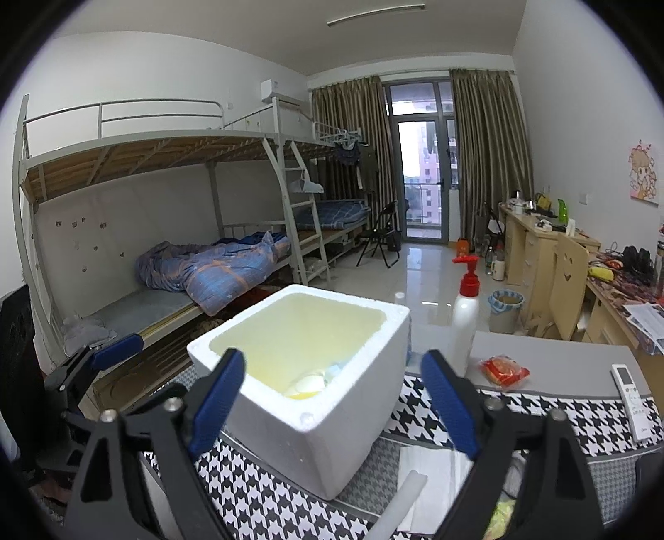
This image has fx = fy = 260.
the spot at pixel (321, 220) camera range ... 10.4 feet
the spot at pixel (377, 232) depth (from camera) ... 10.0 feet
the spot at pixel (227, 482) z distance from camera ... 0.7 feet
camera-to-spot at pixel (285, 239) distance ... 6.6 feet
